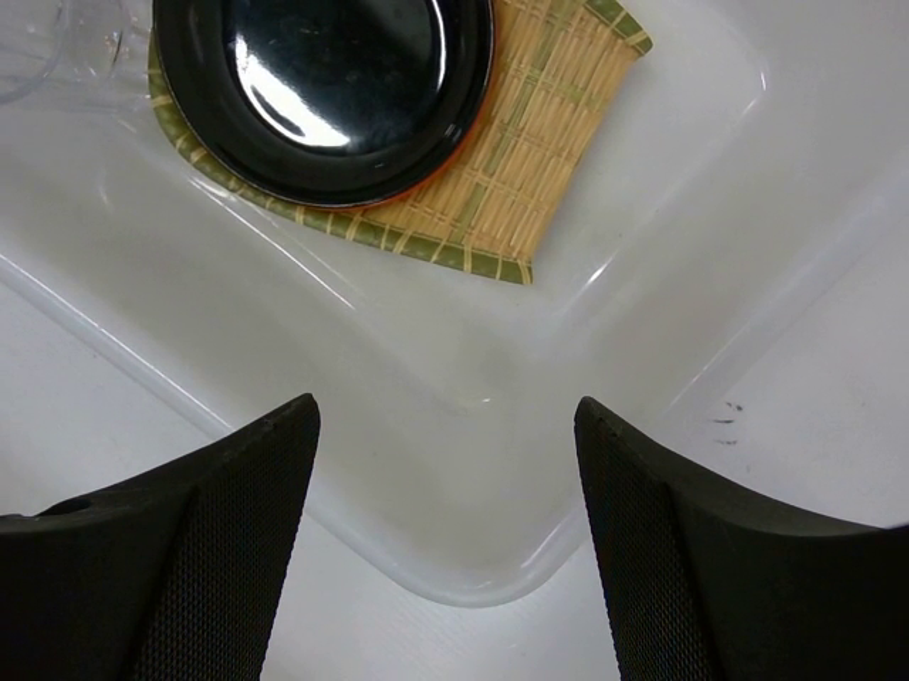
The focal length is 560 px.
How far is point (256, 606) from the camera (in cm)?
10.6
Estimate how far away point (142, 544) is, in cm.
6.9
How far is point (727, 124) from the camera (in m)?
0.282
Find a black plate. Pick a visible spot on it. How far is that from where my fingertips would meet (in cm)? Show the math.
Where the fingertips would meet: pixel (445, 408), depth ≈ 14.9 cm
Black plate: pixel (333, 102), depth ≈ 25.4 cm
Ahead = object depth - fingertip depth = 25.4 - 14.9 = 10.5 cm
Right of the fingertips ≈ -5.6 cm
Down from the fingertips ≈ -12.6 cm
Straight-line distance = √(ahead² + right² + down²) = √(10.5² + (-5.6)² + (-12.6)²) = 17.3 cm
